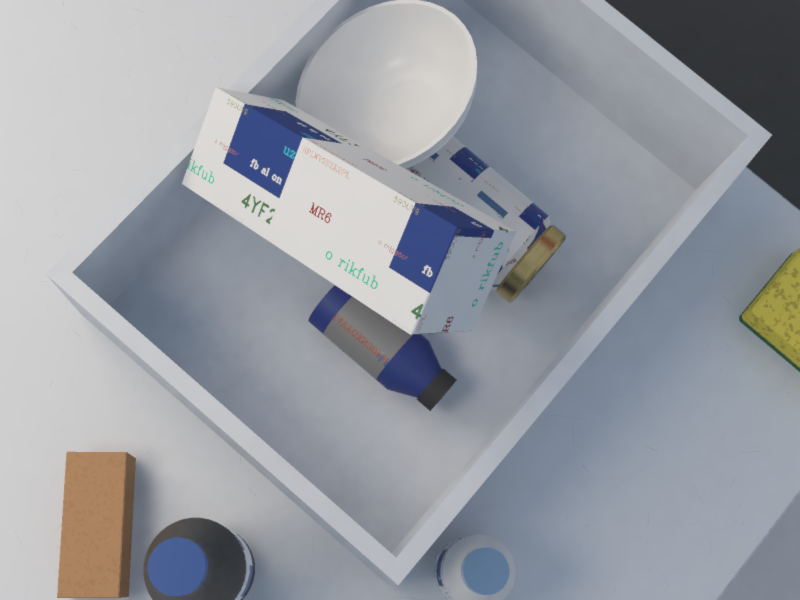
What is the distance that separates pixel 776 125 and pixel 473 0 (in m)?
0.551

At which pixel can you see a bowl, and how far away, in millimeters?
(393, 79), 862 millimeters

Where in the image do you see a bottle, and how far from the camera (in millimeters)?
[199, 563], 618 millimeters

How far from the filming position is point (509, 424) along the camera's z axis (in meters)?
0.759

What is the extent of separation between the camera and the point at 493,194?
84.4 centimetres

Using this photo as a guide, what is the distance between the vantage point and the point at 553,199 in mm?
920

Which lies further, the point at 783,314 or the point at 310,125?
the point at 783,314

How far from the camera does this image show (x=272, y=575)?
0.843 meters

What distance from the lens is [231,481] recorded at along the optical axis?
0.856 meters

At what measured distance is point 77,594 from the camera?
2.588ft

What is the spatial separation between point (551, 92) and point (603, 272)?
15.2cm

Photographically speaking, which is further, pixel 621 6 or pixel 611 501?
pixel 621 6

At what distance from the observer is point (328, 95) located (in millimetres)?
855

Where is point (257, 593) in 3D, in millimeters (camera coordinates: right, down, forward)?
(-101, 209, 839)

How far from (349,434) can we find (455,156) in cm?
21.7

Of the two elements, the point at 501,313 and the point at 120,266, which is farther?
the point at 501,313

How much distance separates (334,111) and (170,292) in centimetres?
18.2

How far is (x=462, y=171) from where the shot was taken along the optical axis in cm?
84.6

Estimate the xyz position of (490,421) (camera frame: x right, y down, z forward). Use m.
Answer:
(0.067, 0.090, 0.877)
